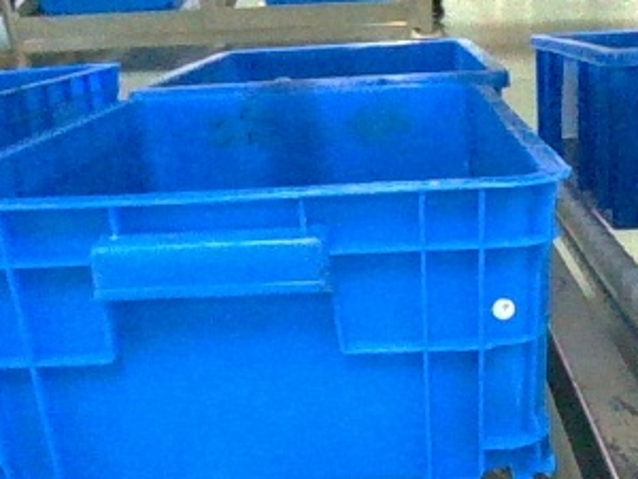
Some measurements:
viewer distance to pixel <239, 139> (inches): 31.9
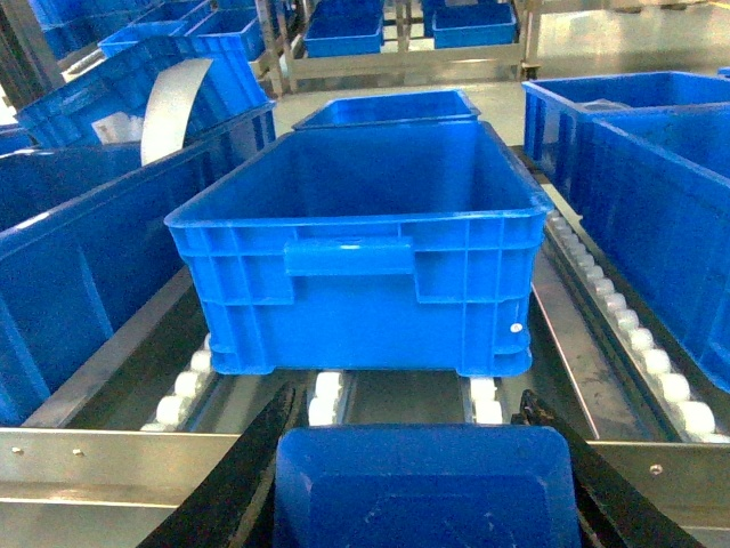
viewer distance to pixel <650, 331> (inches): 20.3
